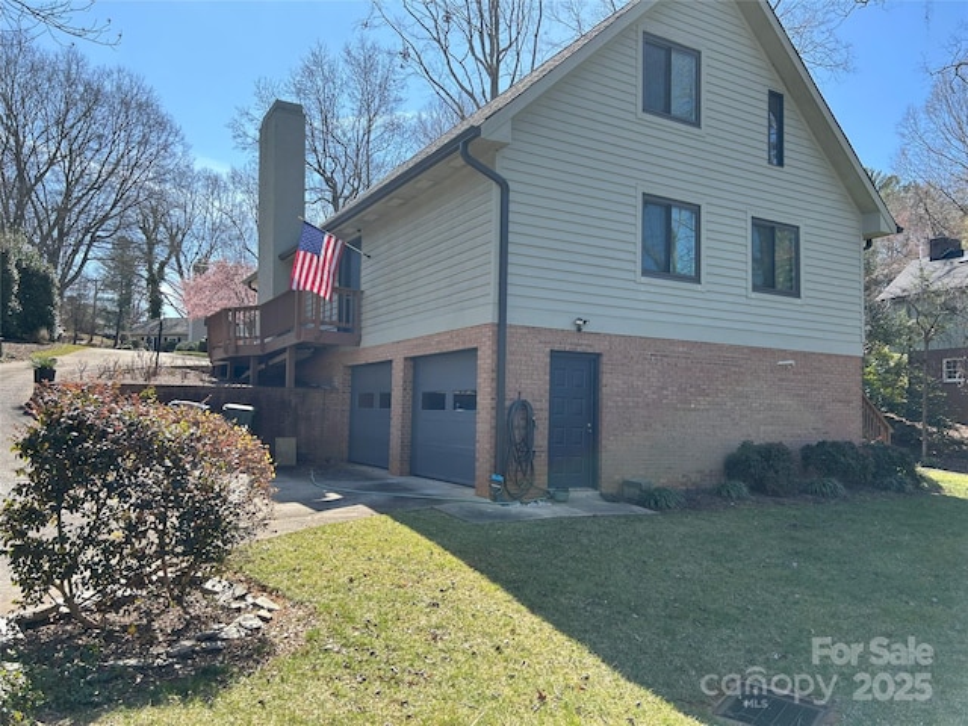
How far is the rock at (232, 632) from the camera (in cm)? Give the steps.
Edges: (219, 631), (247, 631)
Physical size ≈ 19.0 cm
Size in the image = 247 - 219 = 28 px
Focal length ≈ 660 px
Depth = focal length · physical size / size in the image = 660 · 19.0 / 28 = 447.9 cm
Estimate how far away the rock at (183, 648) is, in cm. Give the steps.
Edges: (168, 650), (197, 646)
Physical size ≈ 18.9 cm
Size in the image = √((197 - 168)² + (650 - 646)²) = 29 px
Depth = focal length · physical size / size in the image = 660 · 18.9 / 29 = 430.1 cm
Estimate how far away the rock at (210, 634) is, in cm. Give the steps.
Edges: (194, 639), (226, 625)
Physical size ≈ 23.4 cm
Size in the image = √((226 - 194)² + (639 - 625)²) = 35 px
Depth = focal length · physical size / size in the image = 660 · 23.4 / 35 = 441.3 cm
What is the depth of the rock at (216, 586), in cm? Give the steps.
Edges: (202, 588), (229, 582)
Physical size ≈ 23.2 cm
Size in the image = √((229 - 202)² + (588 - 582)²) = 28 px
Depth = focal length · physical size / size in the image = 660 · 23.2 / 28 = 546.9 cm
